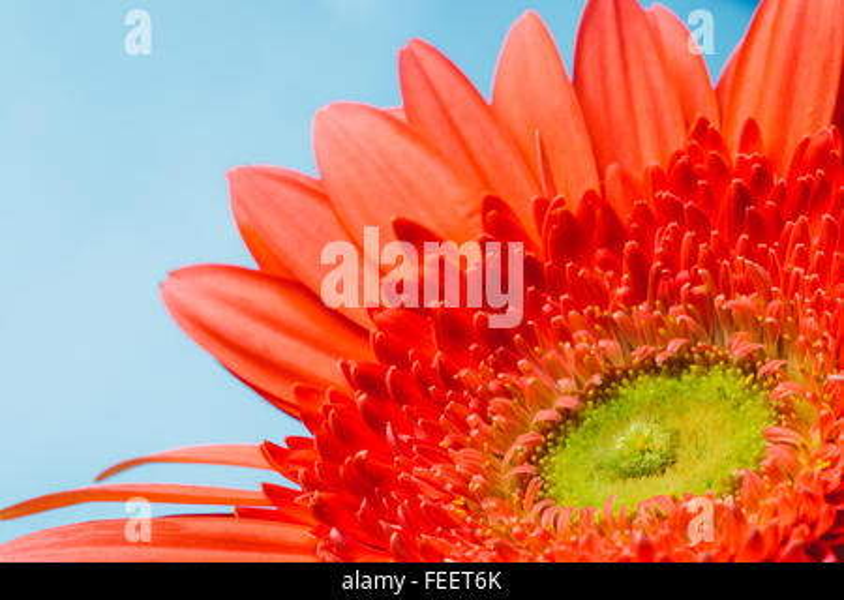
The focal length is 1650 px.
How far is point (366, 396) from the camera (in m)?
0.132
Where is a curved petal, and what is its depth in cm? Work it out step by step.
Position in the image: (263, 327)
Edges: (162, 285), (366, 359)
Apparent size = sqrt((366 - 162)^2 + (359 - 285)^2) = 217 px
True size: about 1.8 cm
Depth = focal length * true size / apparent size = 1650 * 1.8 / 217 = 13.7 cm
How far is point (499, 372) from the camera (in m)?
0.141
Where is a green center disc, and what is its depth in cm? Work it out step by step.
Position in the image: (661, 437)
Edges: (542, 475), (769, 404)
Apparent size = sqrt((769 - 542)^2 + (475 - 404)^2) = 238 px
True size: about 2.0 cm
Depth = focal length * true size / apparent size = 1650 * 2.0 / 238 = 13.9 cm
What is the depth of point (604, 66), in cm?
13.5
